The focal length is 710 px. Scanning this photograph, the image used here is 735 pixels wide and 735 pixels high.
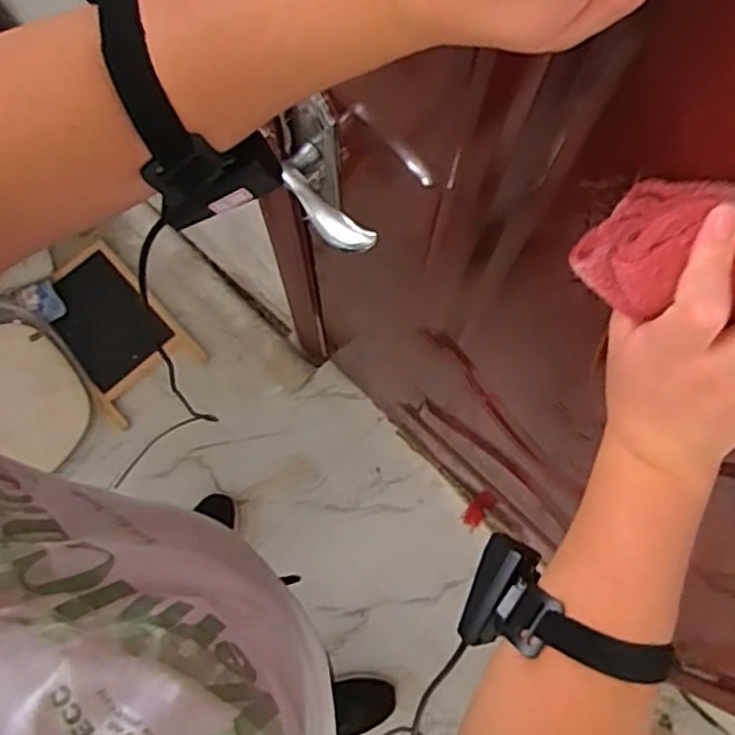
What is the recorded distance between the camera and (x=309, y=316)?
1298 millimetres

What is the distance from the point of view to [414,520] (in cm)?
154.4

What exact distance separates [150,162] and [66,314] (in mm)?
1426

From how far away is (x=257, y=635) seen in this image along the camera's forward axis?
41.9 centimetres

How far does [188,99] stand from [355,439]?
1.304 metres

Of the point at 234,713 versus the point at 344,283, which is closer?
the point at 234,713

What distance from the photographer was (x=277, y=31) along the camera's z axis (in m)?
0.317

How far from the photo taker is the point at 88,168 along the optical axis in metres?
0.328

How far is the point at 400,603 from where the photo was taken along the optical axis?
58.87 inches

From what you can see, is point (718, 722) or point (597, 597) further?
point (718, 722)

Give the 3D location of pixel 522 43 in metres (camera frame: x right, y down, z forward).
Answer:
(0.067, -0.141, 0.306)

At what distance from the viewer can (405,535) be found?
60.59 inches

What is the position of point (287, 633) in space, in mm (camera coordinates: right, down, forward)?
(-50, 168, 446)

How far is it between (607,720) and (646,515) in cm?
10.7

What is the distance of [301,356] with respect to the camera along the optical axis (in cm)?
162.1

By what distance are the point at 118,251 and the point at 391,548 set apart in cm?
93.9

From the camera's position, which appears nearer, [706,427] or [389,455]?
[706,427]

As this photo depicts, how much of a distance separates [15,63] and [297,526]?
134.7 centimetres

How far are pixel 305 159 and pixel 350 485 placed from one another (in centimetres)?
101.6

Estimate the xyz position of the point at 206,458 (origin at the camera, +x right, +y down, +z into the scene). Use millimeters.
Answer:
(-361, 204, 1580)

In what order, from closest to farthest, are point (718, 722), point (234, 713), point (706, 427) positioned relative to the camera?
point (234, 713) < point (706, 427) < point (718, 722)

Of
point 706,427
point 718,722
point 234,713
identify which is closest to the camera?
point 234,713

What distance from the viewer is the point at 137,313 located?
65.35 inches
